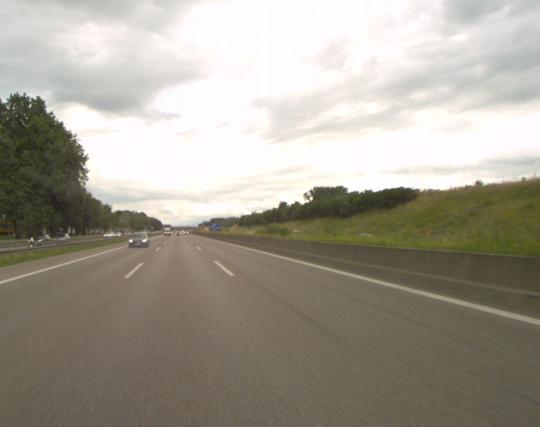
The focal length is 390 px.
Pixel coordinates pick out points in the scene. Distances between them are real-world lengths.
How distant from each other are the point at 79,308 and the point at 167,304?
1.94 m

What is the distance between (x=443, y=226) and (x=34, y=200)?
62.7 m

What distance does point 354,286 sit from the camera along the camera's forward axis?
11.8m

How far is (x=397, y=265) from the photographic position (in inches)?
481

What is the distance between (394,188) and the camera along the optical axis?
87725mm

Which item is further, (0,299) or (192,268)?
(192,268)

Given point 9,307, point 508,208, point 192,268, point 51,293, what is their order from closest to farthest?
point 9,307 → point 51,293 → point 192,268 → point 508,208

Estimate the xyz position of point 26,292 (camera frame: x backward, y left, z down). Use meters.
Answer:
(-9.65, 6.80, 2.20)

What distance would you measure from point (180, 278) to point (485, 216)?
54.5 metres

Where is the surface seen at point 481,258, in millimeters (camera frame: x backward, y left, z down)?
(-9998, -4387, 1027)

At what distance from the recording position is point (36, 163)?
52999 mm

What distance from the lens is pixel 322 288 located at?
11346 millimetres

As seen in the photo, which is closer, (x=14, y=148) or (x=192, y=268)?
(x=192, y=268)

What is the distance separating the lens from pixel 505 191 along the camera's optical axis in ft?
208

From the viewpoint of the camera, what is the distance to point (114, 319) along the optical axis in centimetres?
689

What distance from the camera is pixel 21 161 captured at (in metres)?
54.5

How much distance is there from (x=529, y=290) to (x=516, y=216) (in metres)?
51.1

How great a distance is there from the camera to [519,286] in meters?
8.32

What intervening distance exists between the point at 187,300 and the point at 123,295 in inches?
74.6

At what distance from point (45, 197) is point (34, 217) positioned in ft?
12.4

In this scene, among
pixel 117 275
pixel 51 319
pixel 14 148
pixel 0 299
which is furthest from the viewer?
pixel 14 148

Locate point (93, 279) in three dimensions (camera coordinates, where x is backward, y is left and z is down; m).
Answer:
(-12.68, 6.20, 2.29)

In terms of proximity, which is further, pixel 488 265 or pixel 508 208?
pixel 508 208
